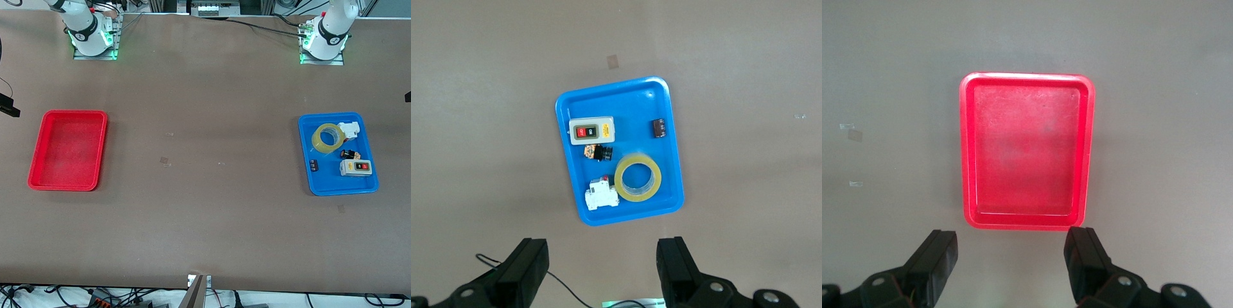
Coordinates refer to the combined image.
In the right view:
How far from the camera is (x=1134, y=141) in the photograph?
53.1cm

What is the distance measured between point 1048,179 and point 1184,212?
32.6 centimetres

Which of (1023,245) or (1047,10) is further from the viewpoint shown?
(1023,245)

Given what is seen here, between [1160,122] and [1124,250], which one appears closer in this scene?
[1160,122]

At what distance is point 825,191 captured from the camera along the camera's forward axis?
0.567 meters

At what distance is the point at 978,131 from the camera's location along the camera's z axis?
529 mm

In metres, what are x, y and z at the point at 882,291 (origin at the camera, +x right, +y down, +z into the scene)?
(-0.069, 0.064, 0.116)

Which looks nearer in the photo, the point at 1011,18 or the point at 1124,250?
the point at 1011,18

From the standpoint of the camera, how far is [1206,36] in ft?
1.577

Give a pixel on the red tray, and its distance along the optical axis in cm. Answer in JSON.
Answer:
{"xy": [1027, 154], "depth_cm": 53.9}

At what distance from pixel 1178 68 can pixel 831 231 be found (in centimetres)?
85.9

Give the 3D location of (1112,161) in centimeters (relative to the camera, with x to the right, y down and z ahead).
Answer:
(18.2, 1.4, 54.1)

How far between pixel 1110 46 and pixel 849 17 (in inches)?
20.23

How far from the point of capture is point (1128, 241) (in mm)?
587

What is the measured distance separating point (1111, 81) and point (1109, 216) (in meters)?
0.298

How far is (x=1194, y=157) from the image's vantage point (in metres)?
0.537

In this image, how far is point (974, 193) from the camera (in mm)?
553

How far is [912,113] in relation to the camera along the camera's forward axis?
0.523 metres
